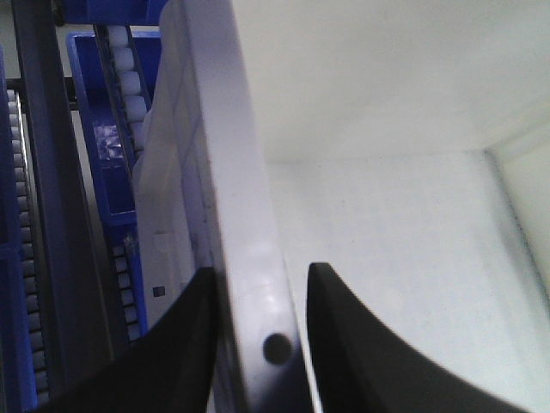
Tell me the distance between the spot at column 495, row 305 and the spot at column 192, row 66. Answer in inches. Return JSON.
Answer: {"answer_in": 15.2}
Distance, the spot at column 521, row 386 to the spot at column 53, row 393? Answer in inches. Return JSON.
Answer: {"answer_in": 14.9}
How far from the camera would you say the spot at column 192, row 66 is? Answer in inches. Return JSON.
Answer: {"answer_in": 4.7}
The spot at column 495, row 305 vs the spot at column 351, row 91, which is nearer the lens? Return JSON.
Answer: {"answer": "spot at column 351, row 91"}
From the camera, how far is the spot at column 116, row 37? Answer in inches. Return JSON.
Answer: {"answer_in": 20.0}
